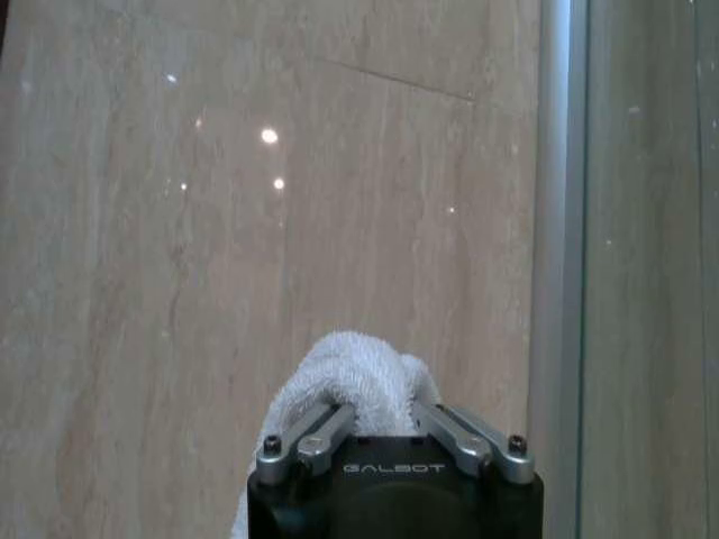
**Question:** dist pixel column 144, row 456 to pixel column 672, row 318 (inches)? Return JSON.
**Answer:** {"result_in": 21.4}

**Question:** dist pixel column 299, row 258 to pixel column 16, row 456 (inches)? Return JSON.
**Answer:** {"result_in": 9.8}

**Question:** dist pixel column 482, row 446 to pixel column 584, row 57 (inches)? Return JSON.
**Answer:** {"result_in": 14.9}

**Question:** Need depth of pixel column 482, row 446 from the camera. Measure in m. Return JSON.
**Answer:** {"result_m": 0.136}

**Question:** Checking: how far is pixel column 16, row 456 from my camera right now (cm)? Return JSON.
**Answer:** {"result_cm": 28.4}

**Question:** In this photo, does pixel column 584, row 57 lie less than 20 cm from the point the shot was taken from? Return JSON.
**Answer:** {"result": false}

